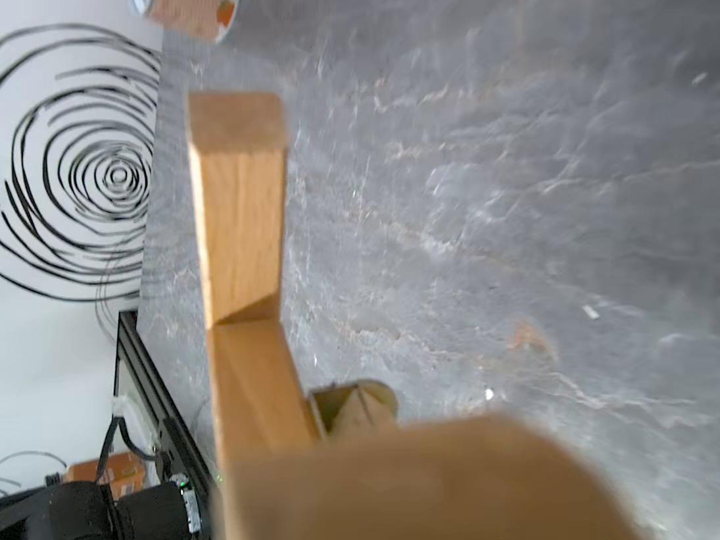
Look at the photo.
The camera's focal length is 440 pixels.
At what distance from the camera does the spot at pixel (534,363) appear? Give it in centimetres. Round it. ~17 centimetres
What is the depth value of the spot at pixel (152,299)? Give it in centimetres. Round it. ~52 centimetres
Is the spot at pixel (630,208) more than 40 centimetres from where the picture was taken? no
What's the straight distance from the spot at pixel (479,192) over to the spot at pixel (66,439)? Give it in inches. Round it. ~29 inches
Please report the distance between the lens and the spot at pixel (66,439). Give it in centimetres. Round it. ~65 centimetres
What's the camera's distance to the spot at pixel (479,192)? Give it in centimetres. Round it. ~19 centimetres
